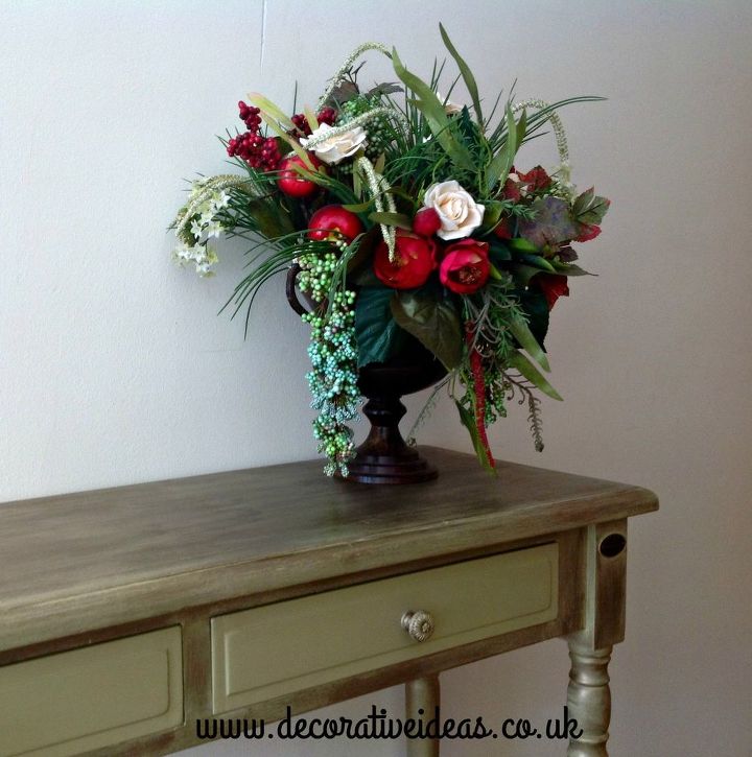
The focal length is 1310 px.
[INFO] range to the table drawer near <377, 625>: 1.42 m
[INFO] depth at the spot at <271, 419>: 1.80 m
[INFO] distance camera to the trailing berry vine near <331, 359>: 1.50 m
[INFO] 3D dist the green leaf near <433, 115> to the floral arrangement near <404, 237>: 0.15 m
